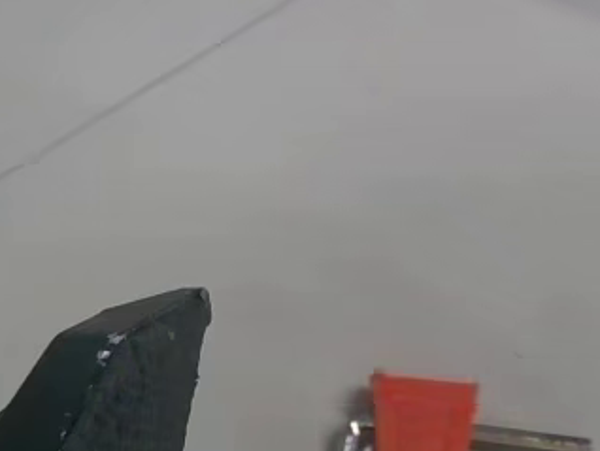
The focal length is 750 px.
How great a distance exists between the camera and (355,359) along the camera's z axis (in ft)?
0.685

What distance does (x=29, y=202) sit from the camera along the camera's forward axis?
10.20 inches

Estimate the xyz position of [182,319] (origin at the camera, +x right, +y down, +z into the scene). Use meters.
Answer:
(-0.014, 0.012, 0.096)

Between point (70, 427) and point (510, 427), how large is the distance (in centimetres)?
15.2

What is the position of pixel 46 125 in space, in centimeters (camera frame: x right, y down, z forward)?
(-9.2, -3.7, 29.0)

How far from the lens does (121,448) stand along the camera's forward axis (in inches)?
2.93

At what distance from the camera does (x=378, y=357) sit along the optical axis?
20.9 cm

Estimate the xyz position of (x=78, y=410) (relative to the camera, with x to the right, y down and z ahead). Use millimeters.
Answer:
(-19, 16, 68)

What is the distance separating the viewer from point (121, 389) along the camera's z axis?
0.076m

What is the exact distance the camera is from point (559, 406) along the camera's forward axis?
0.641 ft

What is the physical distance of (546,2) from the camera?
37.0cm

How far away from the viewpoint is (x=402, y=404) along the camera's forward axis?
194 millimetres

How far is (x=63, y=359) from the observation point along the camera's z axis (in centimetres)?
7.5
